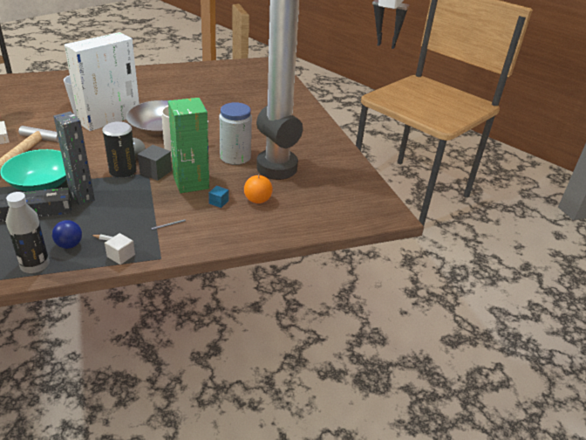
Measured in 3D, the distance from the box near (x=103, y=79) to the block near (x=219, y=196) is 52 centimetres.
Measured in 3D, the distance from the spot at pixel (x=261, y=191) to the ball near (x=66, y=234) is 42 centimetres.
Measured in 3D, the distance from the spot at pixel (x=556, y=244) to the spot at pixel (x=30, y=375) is 206 centimetres.
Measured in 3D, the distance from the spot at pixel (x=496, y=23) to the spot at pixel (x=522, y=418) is 146 centimetres.
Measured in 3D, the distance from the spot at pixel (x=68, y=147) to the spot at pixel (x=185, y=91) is 67 centimetres.
